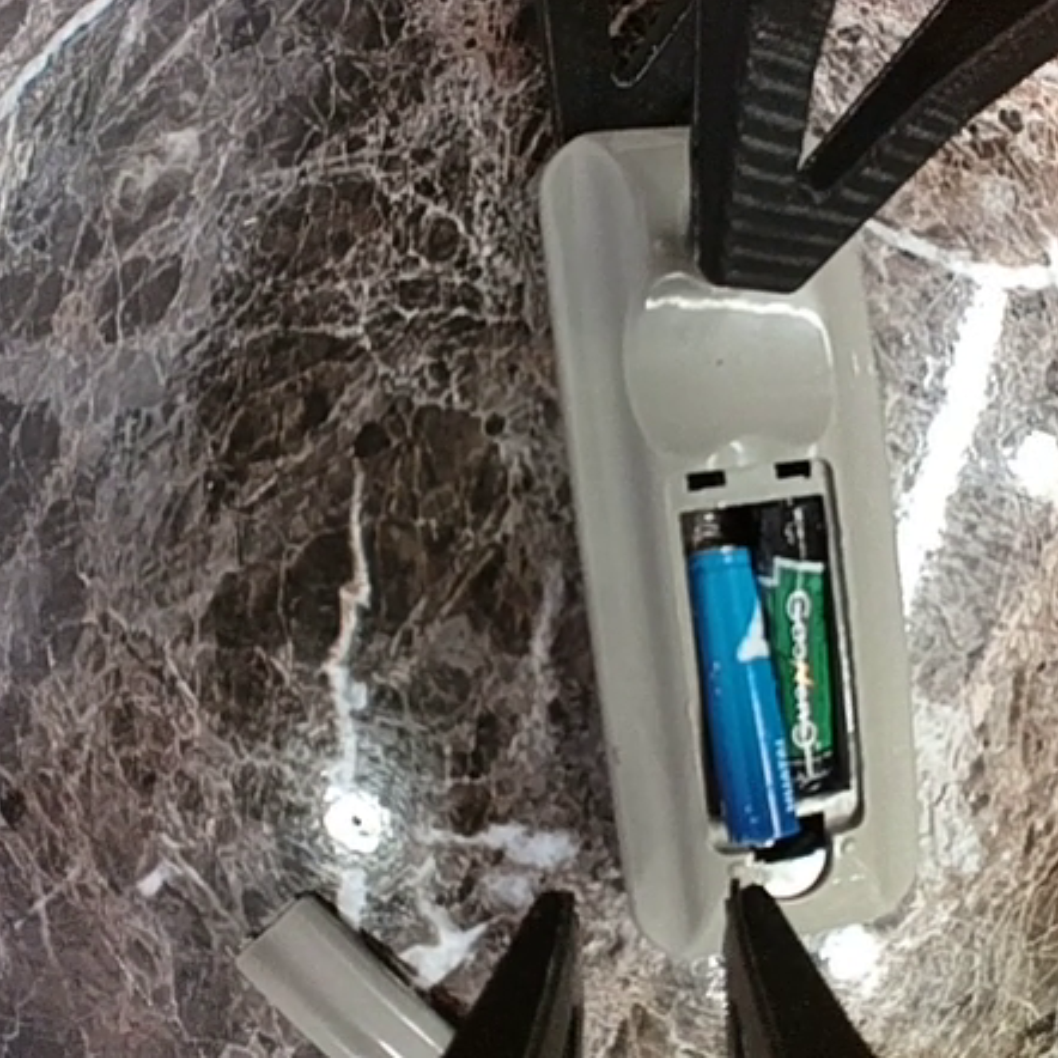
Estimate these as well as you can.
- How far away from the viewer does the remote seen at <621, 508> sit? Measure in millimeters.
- The depth is 116 millimeters.
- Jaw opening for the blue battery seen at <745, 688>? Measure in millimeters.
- Best guess: 11 millimeters.
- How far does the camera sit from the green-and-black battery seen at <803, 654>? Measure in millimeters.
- It's roughly 116 millimeters from the lens.
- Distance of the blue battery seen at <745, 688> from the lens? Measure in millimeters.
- Somewhere near 113 millimeters.
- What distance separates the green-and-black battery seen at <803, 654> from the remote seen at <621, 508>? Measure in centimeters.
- Best guess: 3.4 centimeters.
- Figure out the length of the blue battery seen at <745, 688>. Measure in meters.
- About 0.044 meters.
